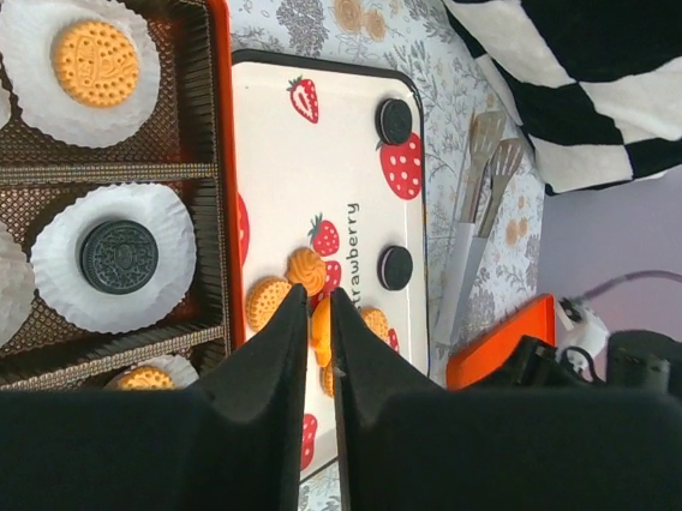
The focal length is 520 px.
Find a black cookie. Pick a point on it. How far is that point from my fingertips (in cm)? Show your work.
Where the fingertips would meet: at (320, 293), depth ~ 14.9 cm
Black cookie: at (118, 258), depth ~ 31.1 cm
Forward = object depth - fingertip depth = 31.1 - 14.9 = 16.2 cm
Right of the fingertips ~ -12.4 cm
Down from the fingertips ~ -0.1 cm
Distance = sqrt(forward**2 + right**2 + down**2) = sqrt(16.2**2 + (-12.4)**2 + (-0.1)**2) = 20.4 cm
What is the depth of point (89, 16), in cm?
29.0
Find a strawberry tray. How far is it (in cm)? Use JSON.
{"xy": [330, 186], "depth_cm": 46.3}
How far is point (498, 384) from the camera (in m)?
0.54
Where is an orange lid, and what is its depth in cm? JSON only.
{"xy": [483, 358], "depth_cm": 68.7}
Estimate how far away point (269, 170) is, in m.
0.41
